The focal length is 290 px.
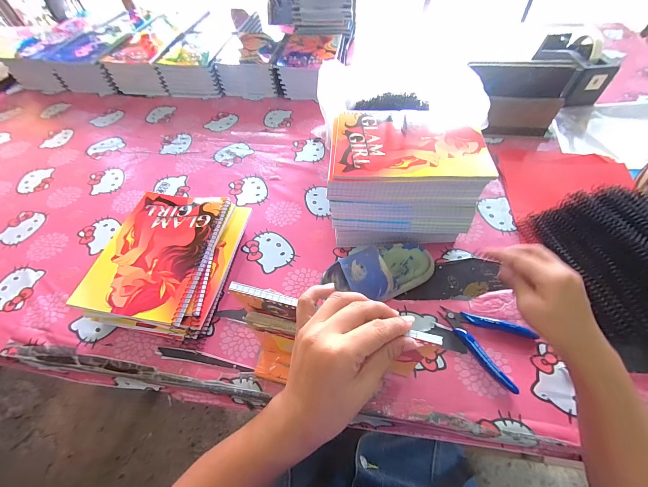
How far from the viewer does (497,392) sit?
0.348m

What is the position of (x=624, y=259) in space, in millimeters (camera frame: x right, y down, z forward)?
(407, 22, 387)

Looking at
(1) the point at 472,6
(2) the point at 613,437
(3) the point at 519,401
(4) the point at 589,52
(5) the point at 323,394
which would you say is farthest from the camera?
(1) the point at 472,6

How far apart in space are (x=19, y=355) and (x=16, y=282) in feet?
0.502

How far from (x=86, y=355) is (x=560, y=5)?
2268mm

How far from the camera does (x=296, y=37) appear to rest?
0.802 metres

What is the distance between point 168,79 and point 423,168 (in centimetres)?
79.6

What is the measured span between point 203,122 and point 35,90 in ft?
2.102

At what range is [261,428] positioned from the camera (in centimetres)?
23.5

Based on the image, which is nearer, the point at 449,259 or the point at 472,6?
the point at 449,259

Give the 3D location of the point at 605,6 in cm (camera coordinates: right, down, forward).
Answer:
(135.8, -114.4, 137.8)

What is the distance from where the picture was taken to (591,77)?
2.065ft

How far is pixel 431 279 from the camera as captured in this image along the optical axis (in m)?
0.440

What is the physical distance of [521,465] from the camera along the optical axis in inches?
38.10

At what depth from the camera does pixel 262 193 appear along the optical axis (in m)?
0.571

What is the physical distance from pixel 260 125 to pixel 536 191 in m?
0.608

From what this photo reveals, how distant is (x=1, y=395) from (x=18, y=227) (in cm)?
114.4

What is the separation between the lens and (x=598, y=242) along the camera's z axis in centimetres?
41.1

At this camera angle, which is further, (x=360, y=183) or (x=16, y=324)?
(x=16, y=324)

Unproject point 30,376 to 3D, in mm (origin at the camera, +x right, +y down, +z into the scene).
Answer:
(-1229, 558, 1195)

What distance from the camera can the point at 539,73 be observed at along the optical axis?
595mm

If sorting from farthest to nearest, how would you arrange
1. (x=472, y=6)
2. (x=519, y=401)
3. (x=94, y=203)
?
(x=472, y=6)
(x=94, y=203)
(x=519, y=401)

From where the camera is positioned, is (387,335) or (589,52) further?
(589,52)
